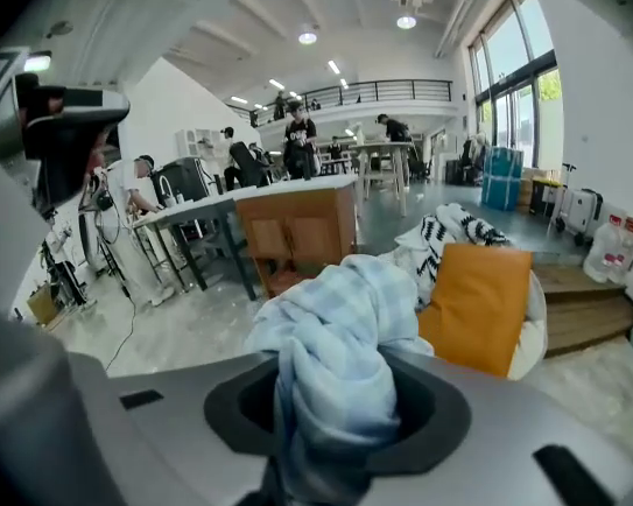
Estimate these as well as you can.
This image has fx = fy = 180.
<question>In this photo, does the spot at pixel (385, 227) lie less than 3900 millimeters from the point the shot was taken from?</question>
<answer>Yes</answer>
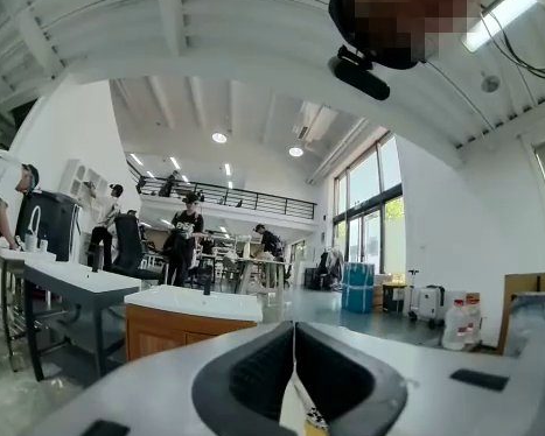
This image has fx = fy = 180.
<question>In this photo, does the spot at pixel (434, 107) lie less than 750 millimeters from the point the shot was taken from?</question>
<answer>No</answer>
